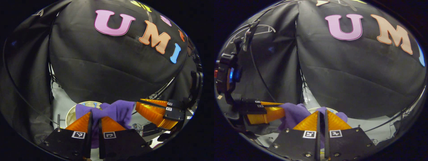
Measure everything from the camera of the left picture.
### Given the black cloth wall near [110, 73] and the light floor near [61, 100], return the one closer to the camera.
black cloth wall

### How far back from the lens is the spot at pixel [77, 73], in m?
0.549

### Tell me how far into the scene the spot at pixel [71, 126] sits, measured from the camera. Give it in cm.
7.7

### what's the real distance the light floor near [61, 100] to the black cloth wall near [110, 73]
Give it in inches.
31.8

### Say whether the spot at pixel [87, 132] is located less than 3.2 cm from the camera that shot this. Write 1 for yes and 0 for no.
0

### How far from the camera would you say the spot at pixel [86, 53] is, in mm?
450

